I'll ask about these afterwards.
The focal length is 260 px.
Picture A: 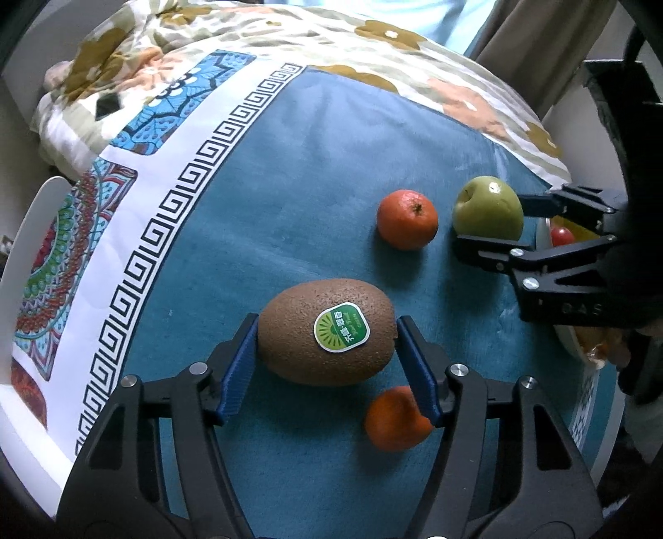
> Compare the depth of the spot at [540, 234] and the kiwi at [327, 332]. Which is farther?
spot at [540, 234]
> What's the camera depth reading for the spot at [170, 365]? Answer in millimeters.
111
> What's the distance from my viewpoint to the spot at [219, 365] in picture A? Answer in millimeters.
73
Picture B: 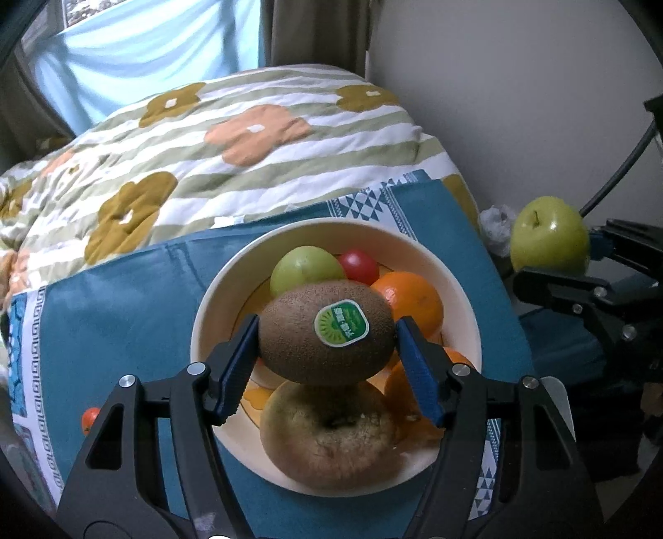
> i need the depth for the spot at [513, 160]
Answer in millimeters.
551
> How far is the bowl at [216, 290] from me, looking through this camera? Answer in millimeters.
161
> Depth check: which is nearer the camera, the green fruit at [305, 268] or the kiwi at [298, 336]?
kiwi
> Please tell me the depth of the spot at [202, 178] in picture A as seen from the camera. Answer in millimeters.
155
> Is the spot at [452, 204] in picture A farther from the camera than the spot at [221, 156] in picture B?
No
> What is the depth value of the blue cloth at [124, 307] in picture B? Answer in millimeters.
176
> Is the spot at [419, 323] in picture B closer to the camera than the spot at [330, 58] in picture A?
Yes
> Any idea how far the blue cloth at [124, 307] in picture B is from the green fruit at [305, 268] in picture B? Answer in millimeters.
181
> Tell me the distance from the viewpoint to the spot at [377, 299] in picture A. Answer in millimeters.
104
